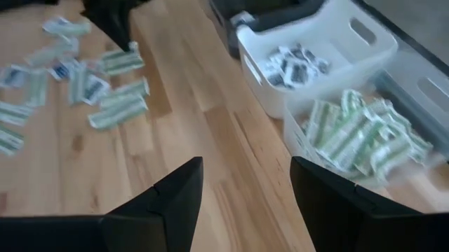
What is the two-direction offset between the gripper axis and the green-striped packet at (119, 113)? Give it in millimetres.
Move 190 millimetres left and 56 millimetres down.

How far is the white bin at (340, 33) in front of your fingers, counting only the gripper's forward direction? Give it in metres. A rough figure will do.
The white bin at (340, 33) is 0.32 metres ahead.

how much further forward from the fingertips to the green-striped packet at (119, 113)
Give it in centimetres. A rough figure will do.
Still 26 centimetres.

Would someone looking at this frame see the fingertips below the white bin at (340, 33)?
Yes.

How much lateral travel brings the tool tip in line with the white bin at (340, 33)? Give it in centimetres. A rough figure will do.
From here, 18 centimetres right.

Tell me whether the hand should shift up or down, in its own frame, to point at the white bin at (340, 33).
It's up in the gripper's frame.

